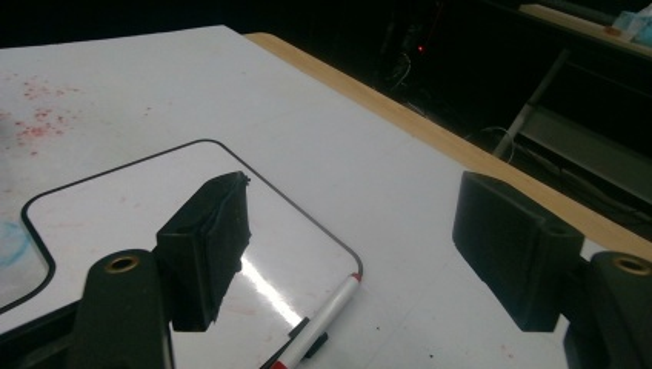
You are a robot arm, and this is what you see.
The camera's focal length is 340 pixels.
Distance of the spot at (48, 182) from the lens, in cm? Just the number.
25.7
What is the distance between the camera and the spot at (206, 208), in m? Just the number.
0.075
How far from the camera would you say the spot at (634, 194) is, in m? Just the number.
1.336
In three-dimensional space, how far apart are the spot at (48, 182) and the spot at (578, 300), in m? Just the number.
0.327
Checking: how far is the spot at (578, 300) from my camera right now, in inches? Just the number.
2.5
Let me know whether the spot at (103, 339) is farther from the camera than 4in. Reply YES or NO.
NO
